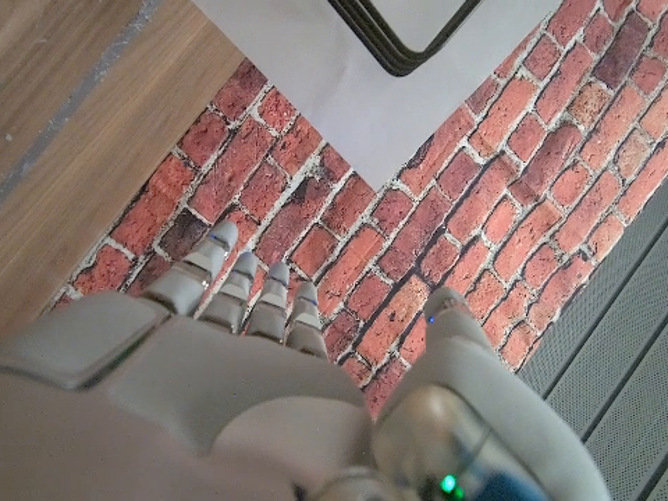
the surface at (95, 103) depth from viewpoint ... 0.289 m
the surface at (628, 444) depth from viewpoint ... 1.185 m
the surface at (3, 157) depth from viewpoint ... 0.233 m
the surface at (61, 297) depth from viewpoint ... 0.487 m
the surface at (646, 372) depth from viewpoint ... 1.224 m
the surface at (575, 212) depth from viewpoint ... 0.702 m
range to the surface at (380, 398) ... 0.640 m
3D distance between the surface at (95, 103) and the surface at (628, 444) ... 1.741 m
